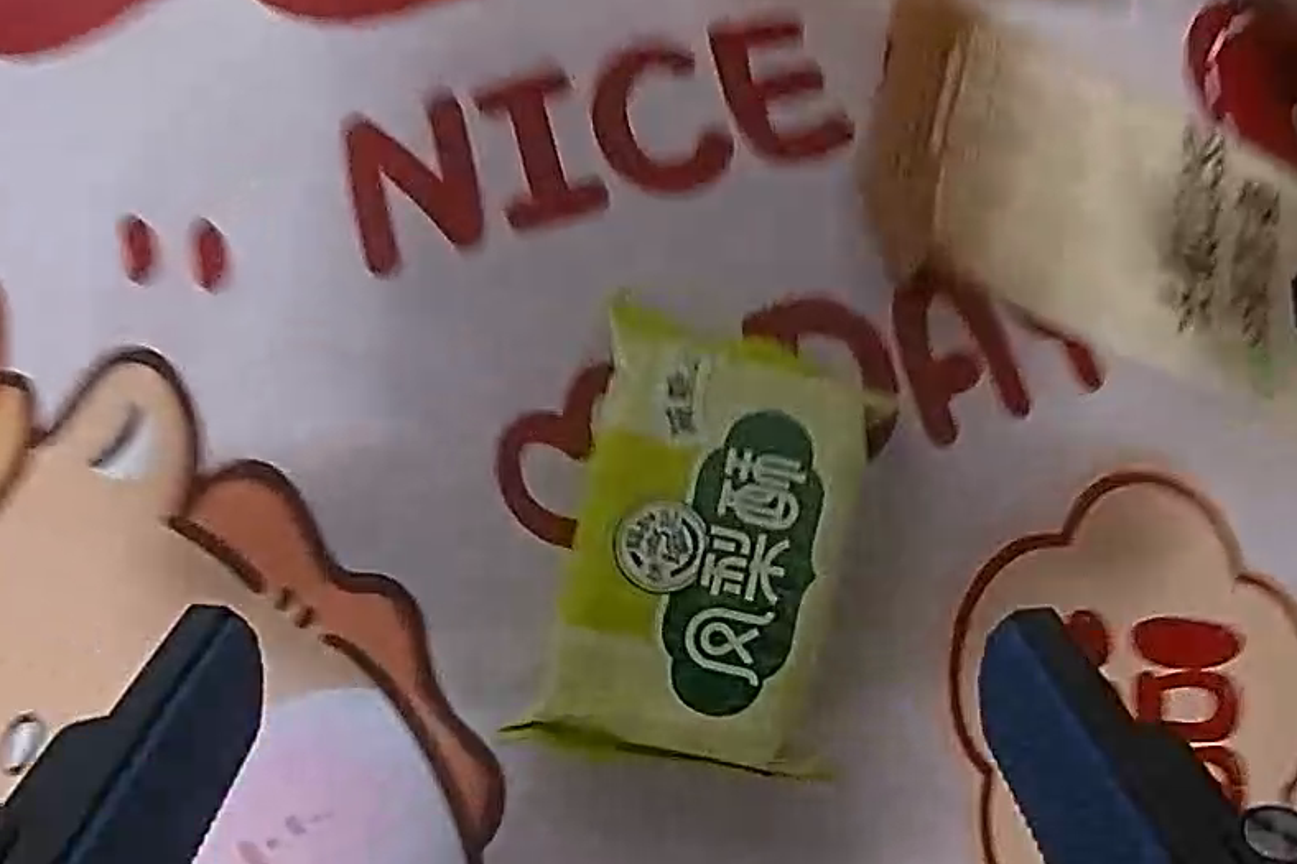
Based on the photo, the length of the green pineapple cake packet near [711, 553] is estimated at 6.2 centimeters.
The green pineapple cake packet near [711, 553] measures 3.9 centimeters across.
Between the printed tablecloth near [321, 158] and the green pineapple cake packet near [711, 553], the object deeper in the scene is the printed tablecloth.
